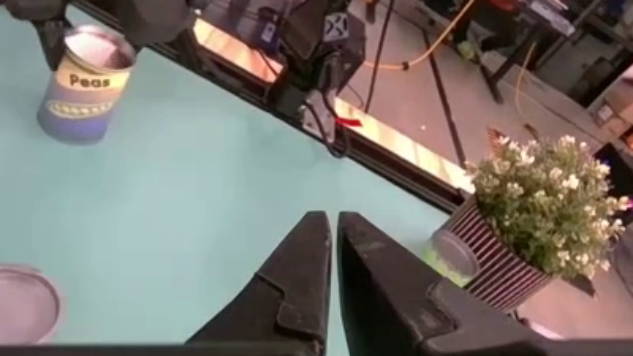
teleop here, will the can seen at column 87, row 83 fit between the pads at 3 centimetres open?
no

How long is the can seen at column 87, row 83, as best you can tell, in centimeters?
roughly 11.1 centimetres

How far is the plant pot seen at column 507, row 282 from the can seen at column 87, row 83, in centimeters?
roughly 48.8 centimetres

